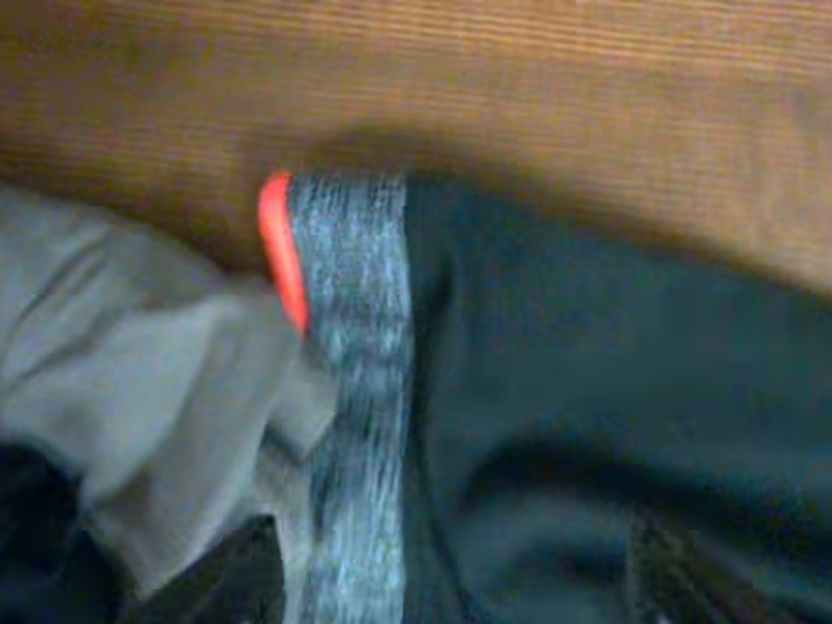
the black cloth located at 700,424 sideways distance from gripper: 8.0 centimeters right.
the waistband located at 352,369 fingertip range: 10.1 centimeters.
